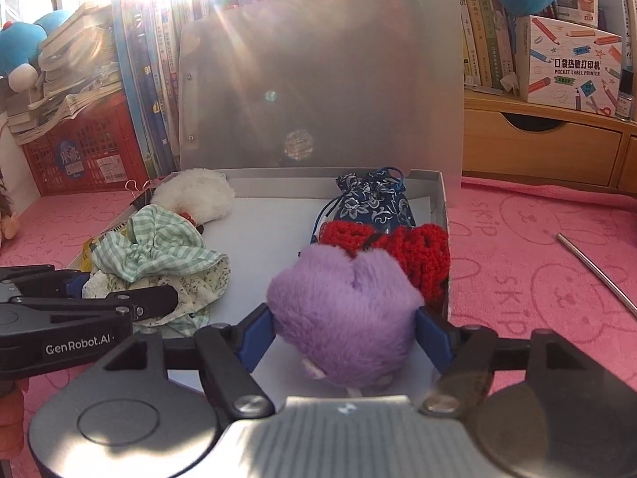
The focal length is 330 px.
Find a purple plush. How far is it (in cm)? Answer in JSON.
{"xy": [345, 311], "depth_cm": 12.2}
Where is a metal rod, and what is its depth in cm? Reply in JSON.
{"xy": [565, 242], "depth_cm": 23.7}
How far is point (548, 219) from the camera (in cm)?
27.0
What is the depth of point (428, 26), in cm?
25.4
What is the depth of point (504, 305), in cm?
19.9
